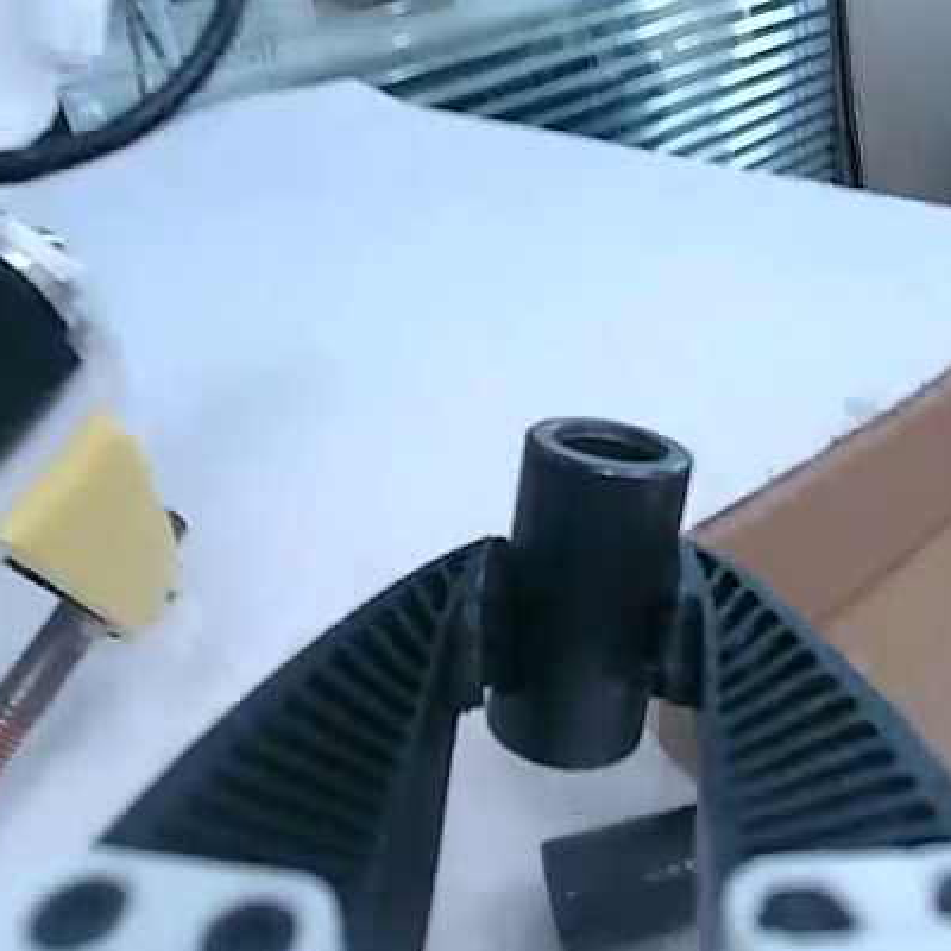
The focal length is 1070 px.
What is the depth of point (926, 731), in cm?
20.3
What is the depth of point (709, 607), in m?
0.111
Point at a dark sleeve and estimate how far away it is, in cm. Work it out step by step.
Pixel: (602, 507)
Edges: (573, 769), (593, 418)
Span in the image = √((593 - 573)² + (769 - 418)²) = 352 px
Physical span ≈ 3.9 cm
Depth = focal length × physical span / span in the image = 1070 × 3.9 / 352 = 11.9 cm
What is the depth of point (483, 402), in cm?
32.0
